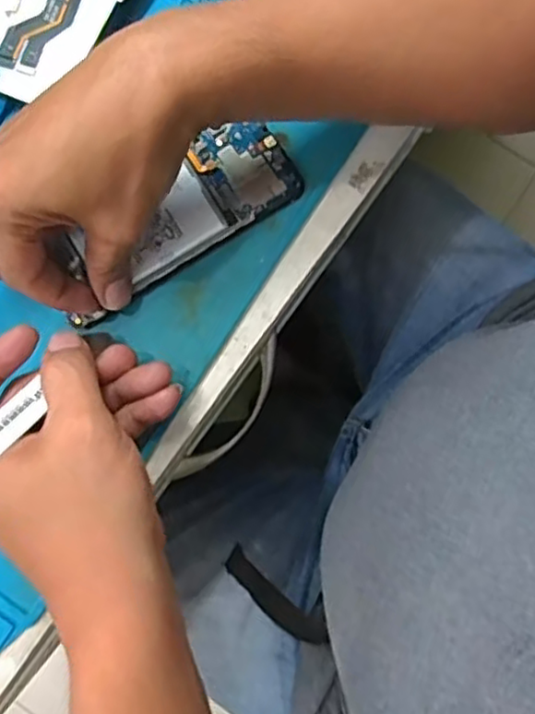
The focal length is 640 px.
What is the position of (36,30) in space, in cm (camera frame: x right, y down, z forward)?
(-14.0, -19.8, 36.3)

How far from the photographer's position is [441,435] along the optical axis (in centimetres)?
35.2

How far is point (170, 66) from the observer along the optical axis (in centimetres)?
25.1

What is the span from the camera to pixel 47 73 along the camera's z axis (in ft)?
1.177

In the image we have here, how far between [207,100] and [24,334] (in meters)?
0.152

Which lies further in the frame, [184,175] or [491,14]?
[184,175]

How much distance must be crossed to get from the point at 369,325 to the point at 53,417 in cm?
36.2

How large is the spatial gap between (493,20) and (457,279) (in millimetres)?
294

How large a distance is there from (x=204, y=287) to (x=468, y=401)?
16.0cm

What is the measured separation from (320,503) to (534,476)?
27.5 cm

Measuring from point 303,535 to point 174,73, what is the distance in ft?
1.274

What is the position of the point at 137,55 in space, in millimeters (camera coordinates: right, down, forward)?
(-55, -128, 254)

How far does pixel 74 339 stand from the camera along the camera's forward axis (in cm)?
32.8

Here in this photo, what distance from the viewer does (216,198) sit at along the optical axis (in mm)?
360

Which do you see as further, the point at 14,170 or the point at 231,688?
the point at 231,688

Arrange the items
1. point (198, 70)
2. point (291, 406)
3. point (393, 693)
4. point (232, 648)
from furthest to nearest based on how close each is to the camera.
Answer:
point (291, 406) → point (232, 648) → point (393, 693) → point (198, 70)

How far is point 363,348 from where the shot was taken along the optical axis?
0.606 meters

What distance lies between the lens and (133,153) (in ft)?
0.869

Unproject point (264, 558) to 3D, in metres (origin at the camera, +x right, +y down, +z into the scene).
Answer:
(-0.002, 0.152, 0.532)

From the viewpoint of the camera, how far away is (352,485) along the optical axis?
16.79 inches

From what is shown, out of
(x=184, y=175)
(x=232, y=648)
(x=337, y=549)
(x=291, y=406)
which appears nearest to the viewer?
(x=184, y=175)

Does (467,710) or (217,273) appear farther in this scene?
(217,273)

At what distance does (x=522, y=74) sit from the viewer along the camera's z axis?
0.906 ft
